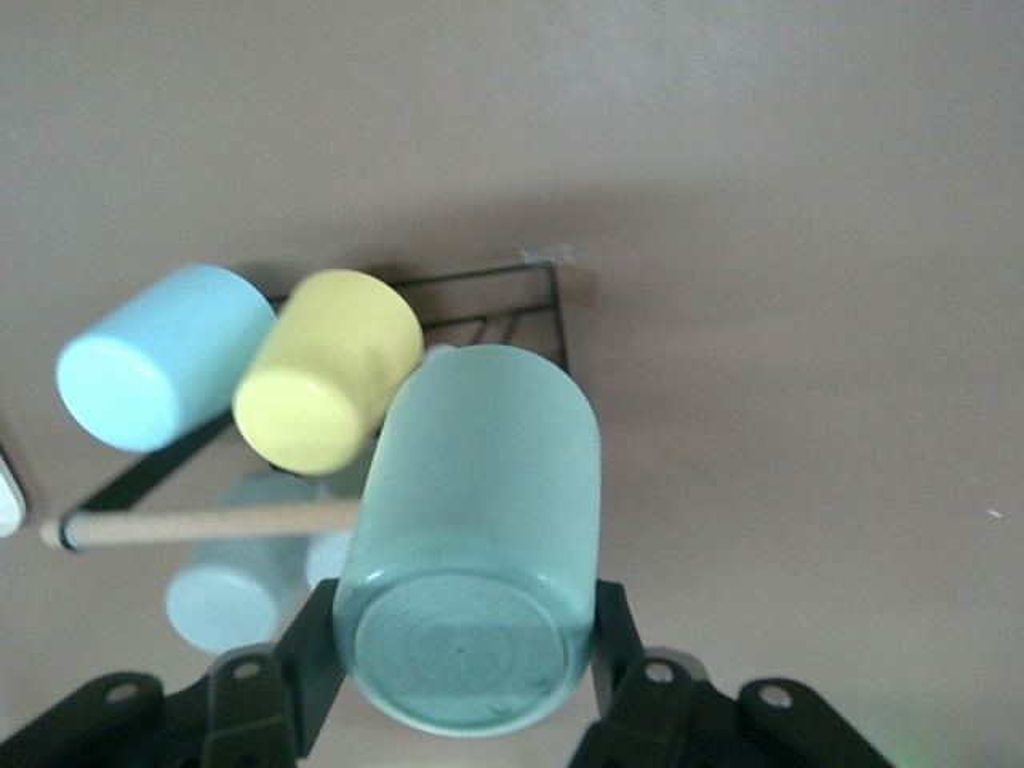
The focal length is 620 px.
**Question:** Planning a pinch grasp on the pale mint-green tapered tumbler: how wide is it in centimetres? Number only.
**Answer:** 5.5

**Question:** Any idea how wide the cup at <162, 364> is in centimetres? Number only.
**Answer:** 6.6

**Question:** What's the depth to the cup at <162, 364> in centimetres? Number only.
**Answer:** 26.7

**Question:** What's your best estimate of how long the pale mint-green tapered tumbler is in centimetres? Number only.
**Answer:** 10.2

